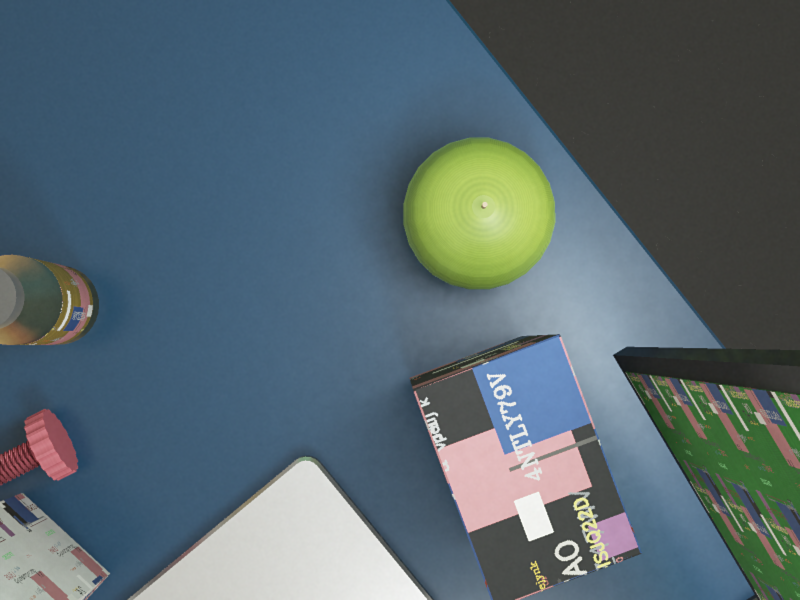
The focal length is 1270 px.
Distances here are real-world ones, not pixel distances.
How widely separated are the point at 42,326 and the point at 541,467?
25.6cm

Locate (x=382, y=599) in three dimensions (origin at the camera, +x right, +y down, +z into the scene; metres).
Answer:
(-0.010, 0.166, 0.704)

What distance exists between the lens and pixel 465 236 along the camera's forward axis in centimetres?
64.9

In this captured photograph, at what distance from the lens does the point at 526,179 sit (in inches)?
25.82

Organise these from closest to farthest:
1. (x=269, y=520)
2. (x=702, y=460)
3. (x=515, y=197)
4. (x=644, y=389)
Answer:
(x=702, y=460) < (x=644, y=389) < (x=515, y=197) < (x=269, y=520)

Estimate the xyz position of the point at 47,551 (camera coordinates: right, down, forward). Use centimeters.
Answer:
(-18.5, 13.2, 66.8)

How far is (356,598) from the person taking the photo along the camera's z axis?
0.70 m

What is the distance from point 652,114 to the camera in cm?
160.0

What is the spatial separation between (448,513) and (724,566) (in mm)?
158

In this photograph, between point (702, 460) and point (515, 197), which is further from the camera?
point (515, 197)

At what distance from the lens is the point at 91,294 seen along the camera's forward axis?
70.5 cm

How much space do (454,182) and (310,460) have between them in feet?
0.58

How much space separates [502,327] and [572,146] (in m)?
0.92

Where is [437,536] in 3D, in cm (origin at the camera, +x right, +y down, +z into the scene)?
(2.1, 13.3, 71.7)

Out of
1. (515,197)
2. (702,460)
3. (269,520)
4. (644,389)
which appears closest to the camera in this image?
(702,460)

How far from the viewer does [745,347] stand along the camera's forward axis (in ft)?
5.22

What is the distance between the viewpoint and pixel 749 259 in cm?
159.4

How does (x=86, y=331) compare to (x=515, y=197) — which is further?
(x=86, y=331)

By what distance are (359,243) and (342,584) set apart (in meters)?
0.19

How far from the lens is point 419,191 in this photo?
66.3cm

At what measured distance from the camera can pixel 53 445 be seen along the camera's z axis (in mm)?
682

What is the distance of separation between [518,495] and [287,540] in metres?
0.20
